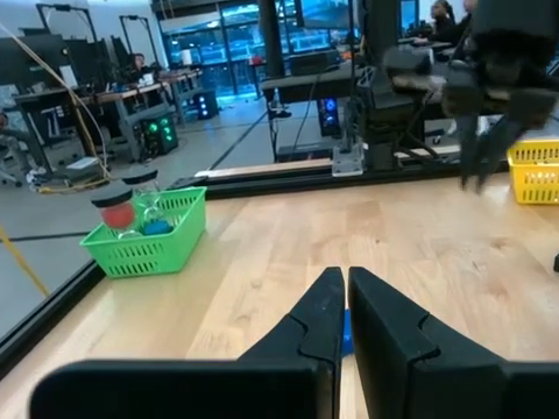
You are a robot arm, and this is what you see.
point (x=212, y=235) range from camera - 0.531 metres
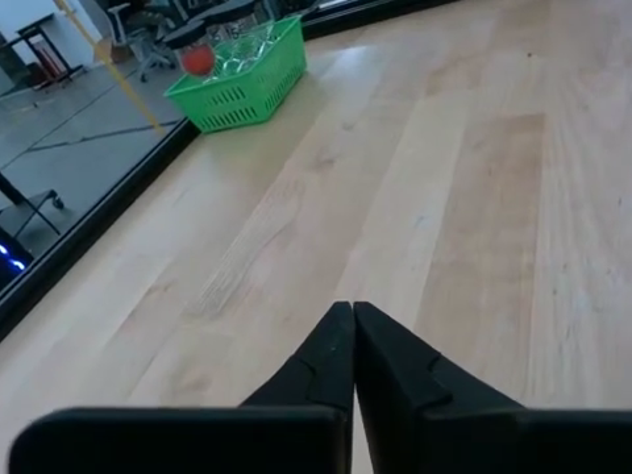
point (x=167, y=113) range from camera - 3.259 metres
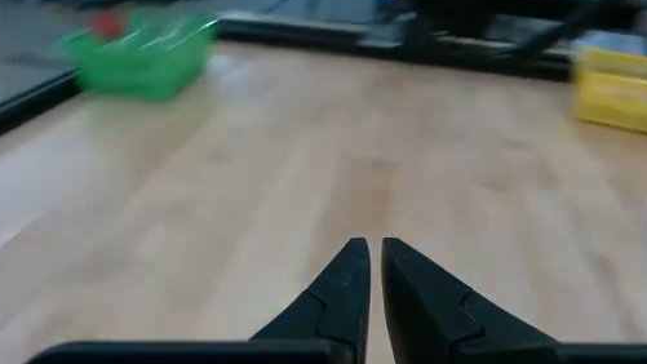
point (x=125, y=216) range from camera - 0.291 metres
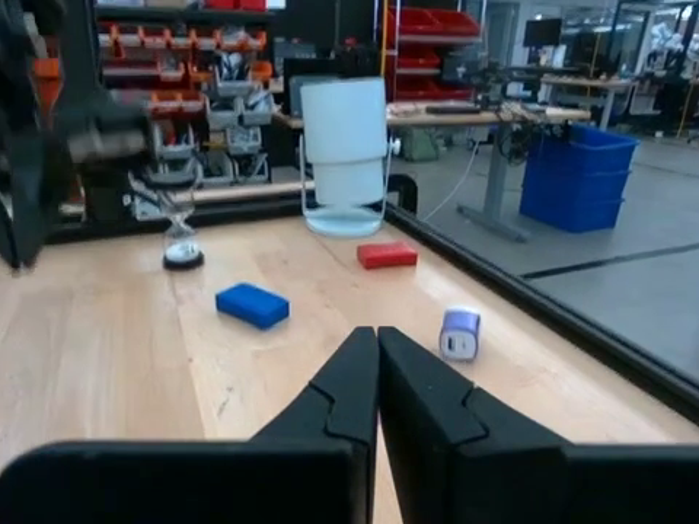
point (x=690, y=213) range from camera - 3.433 metres
